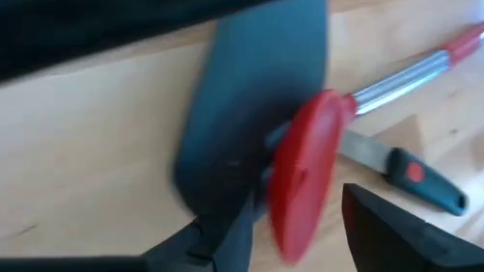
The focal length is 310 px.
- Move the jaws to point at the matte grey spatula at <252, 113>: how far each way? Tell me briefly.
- It needs 0.8 in left and 0.6 in up.
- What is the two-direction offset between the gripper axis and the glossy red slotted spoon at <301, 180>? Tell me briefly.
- Jog 0.0 in right and 0.1 in up.
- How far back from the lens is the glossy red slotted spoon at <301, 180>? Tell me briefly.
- Its depth is about 4.6 in.
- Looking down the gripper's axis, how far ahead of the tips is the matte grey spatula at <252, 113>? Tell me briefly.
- 2.5 in forward.
